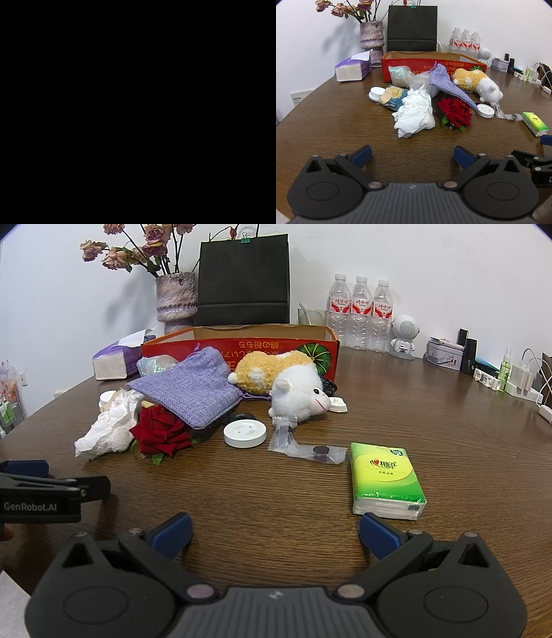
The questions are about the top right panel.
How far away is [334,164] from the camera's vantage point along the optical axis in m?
0.078

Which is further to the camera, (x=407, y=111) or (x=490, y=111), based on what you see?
(x=490, y=111)

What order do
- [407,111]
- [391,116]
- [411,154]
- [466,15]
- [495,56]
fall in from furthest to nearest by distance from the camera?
[495,56] > [466,15] > [391,116] > [407,111] > [411,154]

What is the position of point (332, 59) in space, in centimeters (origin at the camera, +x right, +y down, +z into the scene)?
(-54.9, -37.8, 68.1)

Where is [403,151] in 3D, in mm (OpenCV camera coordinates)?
(-12, 45, 158)

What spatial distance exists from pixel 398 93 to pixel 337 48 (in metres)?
0.732

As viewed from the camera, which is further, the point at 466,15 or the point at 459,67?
the point at 466,15

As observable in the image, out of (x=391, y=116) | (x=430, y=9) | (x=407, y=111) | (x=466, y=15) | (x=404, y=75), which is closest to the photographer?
(x=407, y=111)

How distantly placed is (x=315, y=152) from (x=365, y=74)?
0.334 m

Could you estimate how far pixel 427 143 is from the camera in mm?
171

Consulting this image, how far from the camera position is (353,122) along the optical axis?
0.206 m

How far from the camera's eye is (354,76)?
377 mm

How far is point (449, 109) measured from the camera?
19.1 centimetres

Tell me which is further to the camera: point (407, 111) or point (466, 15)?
point (466, 15)

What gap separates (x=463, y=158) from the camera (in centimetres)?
11.5

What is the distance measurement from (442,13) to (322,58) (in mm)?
834

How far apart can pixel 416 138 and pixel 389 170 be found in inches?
2.44

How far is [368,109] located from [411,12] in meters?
0.572

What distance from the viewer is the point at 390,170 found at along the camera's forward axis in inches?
5.31

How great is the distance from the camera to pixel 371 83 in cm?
36.1

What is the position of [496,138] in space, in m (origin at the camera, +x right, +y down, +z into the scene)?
(0.133, 0.036, 0.174)

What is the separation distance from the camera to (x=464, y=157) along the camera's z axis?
11.2 cm

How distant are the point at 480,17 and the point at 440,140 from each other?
2.809 ft
